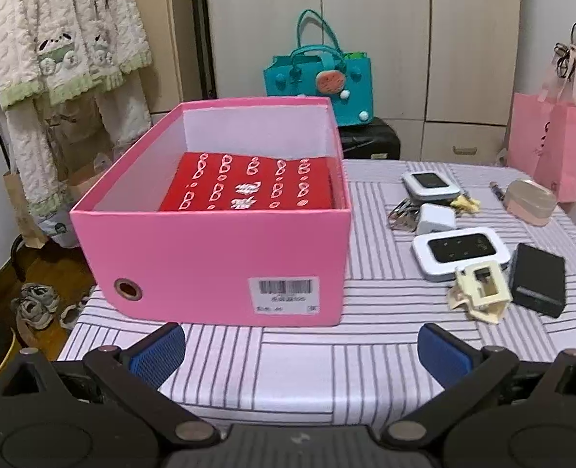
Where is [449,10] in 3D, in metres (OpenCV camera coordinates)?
(0.530, -0.748, 0.948)

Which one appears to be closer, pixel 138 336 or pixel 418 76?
pixel 138 336

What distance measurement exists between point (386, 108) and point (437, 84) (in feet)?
0.670

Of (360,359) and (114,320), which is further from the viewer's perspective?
(114,320)

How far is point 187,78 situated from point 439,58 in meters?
0.924

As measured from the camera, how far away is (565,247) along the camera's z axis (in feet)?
1.160

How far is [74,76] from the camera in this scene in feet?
2.747

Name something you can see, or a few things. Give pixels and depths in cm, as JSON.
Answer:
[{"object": "striped table", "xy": [293, 378], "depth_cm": 24.6}]

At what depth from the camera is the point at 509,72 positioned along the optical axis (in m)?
1.044

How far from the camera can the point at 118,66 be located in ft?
3.351

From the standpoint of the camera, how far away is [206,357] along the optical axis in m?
0.265

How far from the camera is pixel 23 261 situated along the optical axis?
1.400 meters

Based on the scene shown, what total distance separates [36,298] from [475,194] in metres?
1.475

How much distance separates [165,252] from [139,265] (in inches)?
1.13

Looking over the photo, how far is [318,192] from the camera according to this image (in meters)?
0.408

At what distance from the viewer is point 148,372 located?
10.6cm

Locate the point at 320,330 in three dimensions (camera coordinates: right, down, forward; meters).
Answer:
(0.026, 0.077, 0.284)
